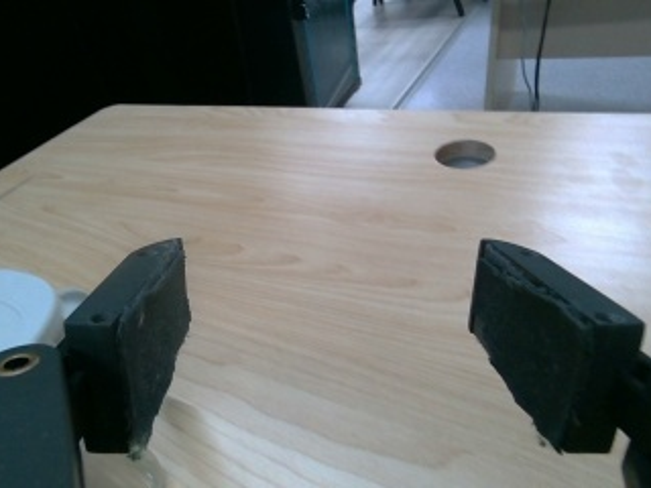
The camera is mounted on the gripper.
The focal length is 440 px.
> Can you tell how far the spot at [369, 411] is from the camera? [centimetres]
22.0
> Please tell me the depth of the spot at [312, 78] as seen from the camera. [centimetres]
162.2
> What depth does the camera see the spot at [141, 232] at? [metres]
0.374
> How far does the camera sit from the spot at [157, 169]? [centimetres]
46.4
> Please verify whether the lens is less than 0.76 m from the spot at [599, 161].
Yep
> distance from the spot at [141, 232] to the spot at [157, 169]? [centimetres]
11.6
